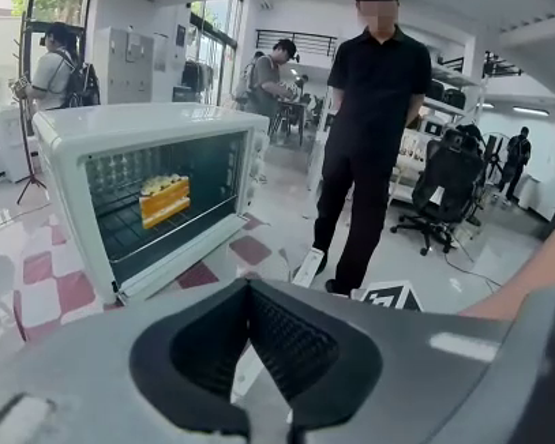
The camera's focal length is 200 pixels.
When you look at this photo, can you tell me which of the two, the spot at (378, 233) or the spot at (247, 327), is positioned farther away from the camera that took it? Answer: The spot at (378, 233).
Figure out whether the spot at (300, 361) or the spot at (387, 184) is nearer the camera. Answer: The spot at (300, 361).
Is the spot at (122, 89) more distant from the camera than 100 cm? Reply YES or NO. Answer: YES.
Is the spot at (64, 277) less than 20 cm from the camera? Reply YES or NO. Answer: NO.
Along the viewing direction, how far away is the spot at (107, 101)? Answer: 183.2 cm.
